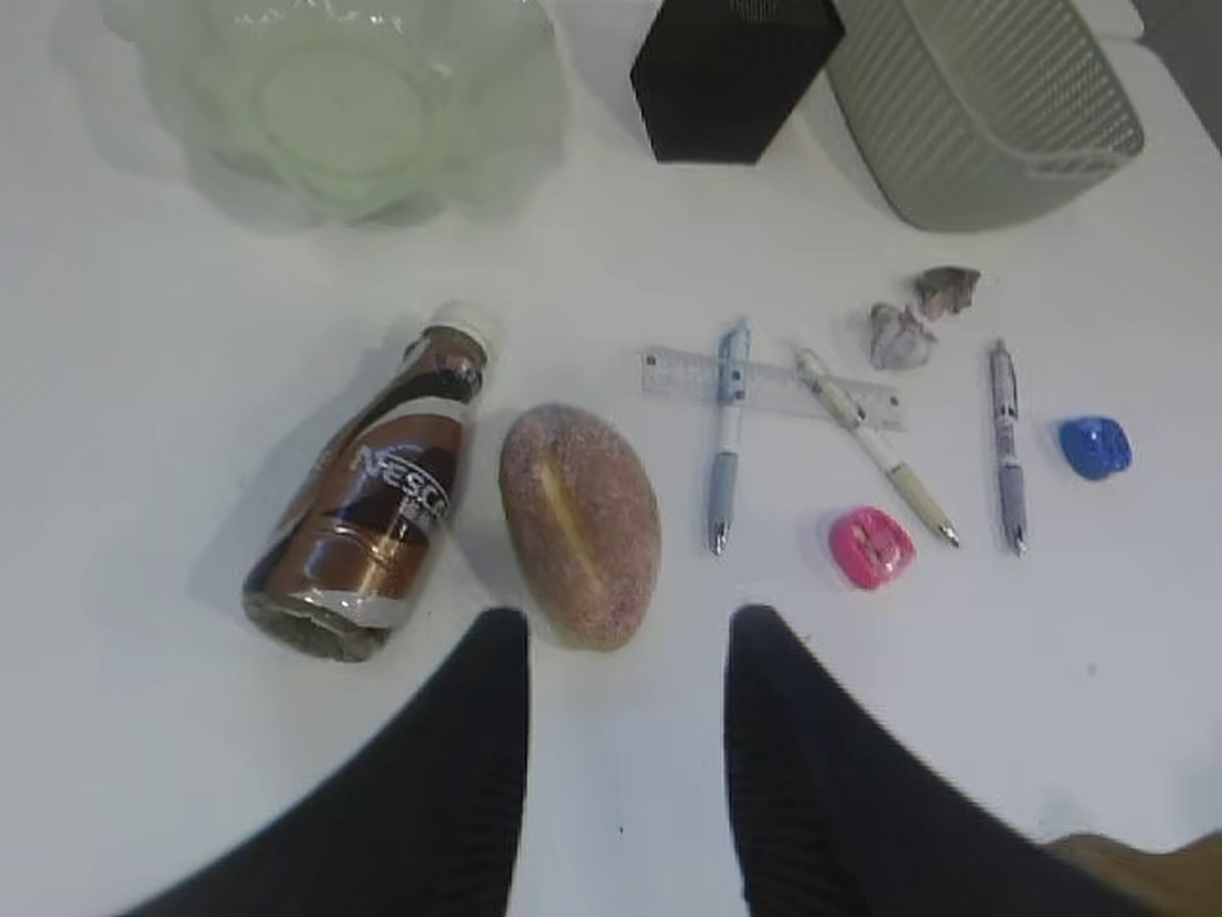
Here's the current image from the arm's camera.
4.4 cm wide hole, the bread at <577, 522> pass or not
no
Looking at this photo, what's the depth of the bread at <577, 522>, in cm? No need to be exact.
The bread at <577, 522> sits about 38 cm away.
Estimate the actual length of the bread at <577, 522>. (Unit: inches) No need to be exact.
around 4 in
